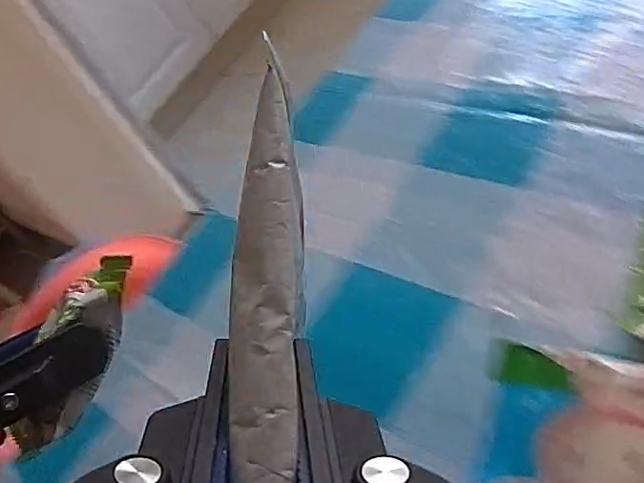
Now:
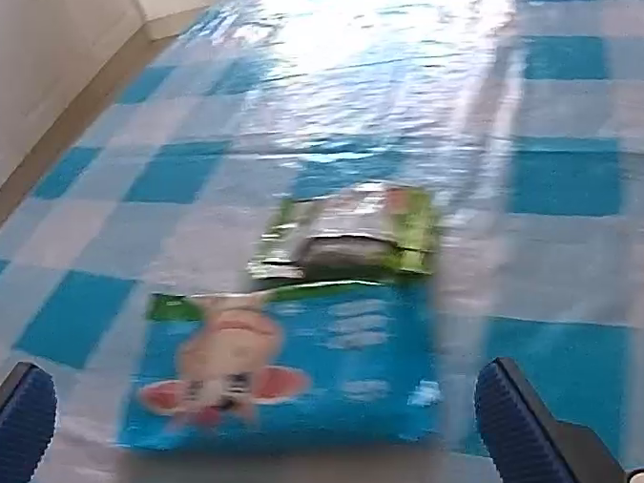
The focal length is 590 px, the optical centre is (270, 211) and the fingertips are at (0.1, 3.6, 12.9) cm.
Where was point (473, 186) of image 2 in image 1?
out of view
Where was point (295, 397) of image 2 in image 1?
out of view
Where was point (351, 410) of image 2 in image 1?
out of view
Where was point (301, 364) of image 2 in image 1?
out of view
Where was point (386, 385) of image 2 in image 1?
out of view
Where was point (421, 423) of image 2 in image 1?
out of view
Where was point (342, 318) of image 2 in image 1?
out of view
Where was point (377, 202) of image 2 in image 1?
out of view
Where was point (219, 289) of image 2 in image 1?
[588, 343]
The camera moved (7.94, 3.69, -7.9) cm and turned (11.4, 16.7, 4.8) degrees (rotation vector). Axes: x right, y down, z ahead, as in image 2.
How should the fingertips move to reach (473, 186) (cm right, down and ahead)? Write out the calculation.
Same point in image 1: out of view, so can't triangulate
Estimated depth ≈ 26.4 cm
Right of the camera ≈ 9.5 cm
Down from the camera ≈ -1.2 cm
Offset = (right, down, depth) − fingertips = (9.5, -1.2, 26.4) − (0.1, 3.6, 12.9) = (9.4, -4.8, 13.5) cm
Between the fingers? no
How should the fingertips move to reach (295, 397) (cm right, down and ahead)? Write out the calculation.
Same point in image 1: out of view, so can't triangulate
Estimated depth ≈ 19.5 cm
Right of the camera ≈ 0.8 cm
Down from the camera ≈ 6.4 cm
Offset = (right, down, depth) − fingertips = (0.8, 6.4, 19.5) − (0.1, 3.6, 12.9) = (0.7, 2.8, 6.6) cm
Between the fingers? no
